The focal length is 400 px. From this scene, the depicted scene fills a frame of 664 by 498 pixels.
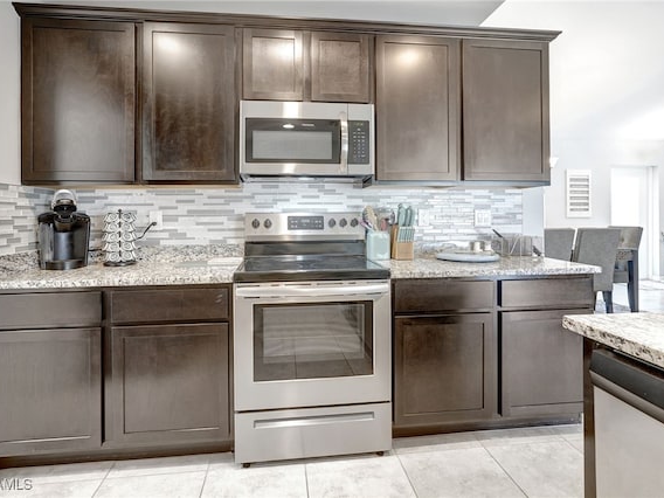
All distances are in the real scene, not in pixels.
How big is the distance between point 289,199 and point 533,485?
1886 millimetres

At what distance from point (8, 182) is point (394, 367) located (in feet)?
6.81

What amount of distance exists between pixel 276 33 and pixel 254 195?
90 cm

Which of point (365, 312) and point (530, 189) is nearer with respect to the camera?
point (365, 312)

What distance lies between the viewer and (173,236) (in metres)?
2.38

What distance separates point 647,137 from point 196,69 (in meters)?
7.93

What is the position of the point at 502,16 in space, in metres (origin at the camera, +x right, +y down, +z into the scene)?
(1.25, -1.71, 2.98)

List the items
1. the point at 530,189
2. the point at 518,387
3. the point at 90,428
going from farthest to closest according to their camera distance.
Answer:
1. the point at 530,189
2. the point at 518,387
3. the point at 90,428

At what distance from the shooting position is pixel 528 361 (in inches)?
81.5

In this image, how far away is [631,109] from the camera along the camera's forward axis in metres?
5.79

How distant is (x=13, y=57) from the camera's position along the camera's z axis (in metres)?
1.93

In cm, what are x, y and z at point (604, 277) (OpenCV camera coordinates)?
(283, 30, 421)

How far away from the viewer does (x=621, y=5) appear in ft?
10.3

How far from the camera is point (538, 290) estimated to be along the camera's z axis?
208cm

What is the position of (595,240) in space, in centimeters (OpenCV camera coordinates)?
(273, -9, 421)

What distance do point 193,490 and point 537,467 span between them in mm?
1537

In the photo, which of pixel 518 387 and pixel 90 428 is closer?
pixel 90 428

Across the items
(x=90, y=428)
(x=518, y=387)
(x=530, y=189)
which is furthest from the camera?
(x=530, y=189)

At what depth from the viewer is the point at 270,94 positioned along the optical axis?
6.97ft

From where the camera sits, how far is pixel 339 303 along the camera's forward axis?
1.91 m

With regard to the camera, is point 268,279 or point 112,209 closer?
point 268,279

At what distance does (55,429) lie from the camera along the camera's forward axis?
1738 millimetres

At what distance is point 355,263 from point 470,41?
143 centimetres
